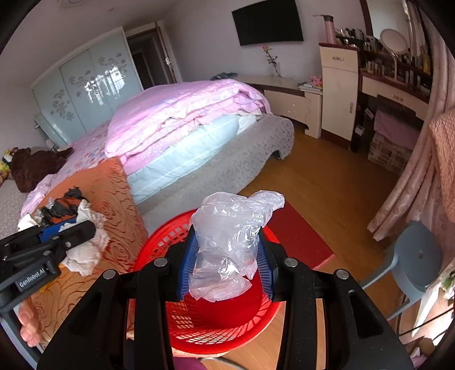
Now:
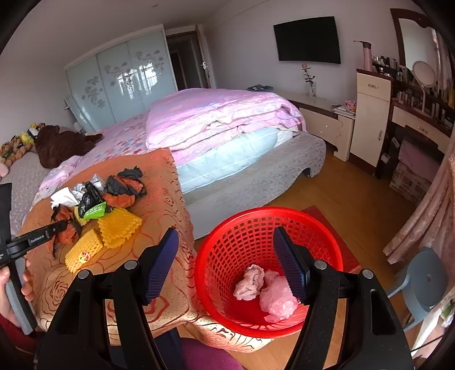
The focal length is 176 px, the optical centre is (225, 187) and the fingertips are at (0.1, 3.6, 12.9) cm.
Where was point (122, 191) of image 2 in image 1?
[65, 213]
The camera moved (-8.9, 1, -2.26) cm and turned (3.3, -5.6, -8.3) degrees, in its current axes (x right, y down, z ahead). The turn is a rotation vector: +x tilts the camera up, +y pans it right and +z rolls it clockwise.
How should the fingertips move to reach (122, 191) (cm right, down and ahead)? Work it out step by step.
Same point in image 1: (65, 213)
Lens distortion: too large to triangulate
Depth ≈ 24.5 cm
Right of the camera ≈ -16.5 cm
Down from the camera ≈ 0.7 cm
From the fingertips = (right, down, depth) - fingertips = (-16.5, 0.7, 24.5) - (0.1, 3.6, 12.9) = (-16.6, -2.9, 11.6) cm
Would the fingertips close on that exact spot? no
